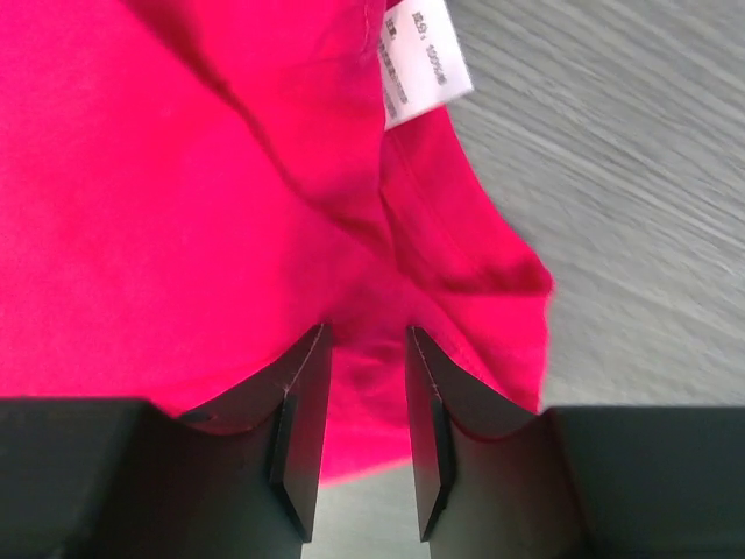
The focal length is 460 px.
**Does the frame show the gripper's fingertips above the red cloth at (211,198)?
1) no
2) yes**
1) no

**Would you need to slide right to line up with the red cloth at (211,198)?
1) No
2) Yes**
1) No

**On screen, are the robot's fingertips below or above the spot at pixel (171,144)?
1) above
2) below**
2) below

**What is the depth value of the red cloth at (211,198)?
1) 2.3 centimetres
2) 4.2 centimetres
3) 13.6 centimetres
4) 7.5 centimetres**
3) 13.6 centimetres

